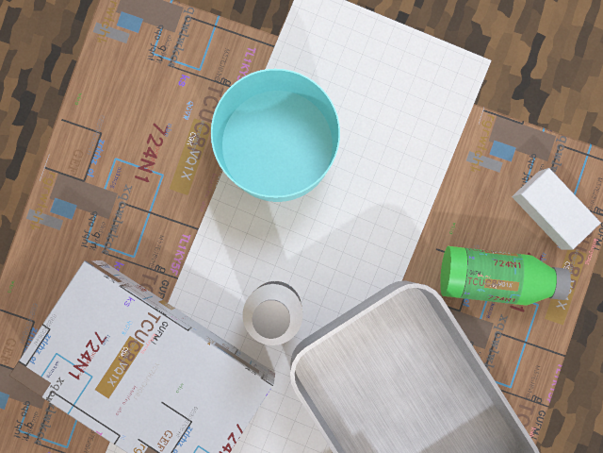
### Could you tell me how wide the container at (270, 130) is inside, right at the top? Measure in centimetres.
11

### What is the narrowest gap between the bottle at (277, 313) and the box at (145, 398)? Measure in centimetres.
3

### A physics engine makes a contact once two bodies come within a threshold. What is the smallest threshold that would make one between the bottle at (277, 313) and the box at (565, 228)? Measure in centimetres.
23

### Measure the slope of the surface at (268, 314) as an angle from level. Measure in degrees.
0

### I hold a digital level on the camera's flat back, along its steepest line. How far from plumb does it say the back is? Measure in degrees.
88

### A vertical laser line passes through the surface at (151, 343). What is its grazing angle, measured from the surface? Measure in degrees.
90

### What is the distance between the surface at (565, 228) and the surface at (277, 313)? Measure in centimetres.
30

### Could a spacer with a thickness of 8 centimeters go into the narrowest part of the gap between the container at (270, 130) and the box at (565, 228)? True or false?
true

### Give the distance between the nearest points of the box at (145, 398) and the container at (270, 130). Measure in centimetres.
13

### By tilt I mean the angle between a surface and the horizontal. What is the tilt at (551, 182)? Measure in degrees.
0

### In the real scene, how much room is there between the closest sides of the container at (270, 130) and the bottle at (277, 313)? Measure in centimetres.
8

